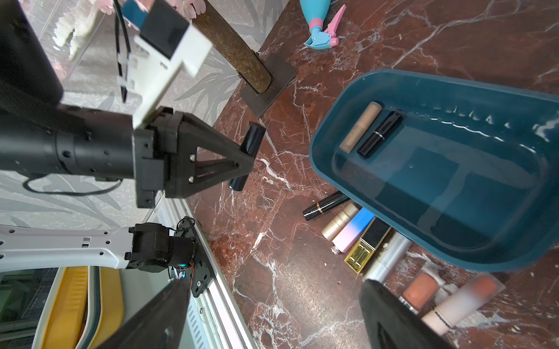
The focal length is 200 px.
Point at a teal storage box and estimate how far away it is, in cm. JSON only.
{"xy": [458, 179], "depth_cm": 24.0}
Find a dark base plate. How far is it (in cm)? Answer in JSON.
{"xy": [259, 102], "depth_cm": 52.5}
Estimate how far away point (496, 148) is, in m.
0.23
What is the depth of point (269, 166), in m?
0.44
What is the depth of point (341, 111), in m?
0.32
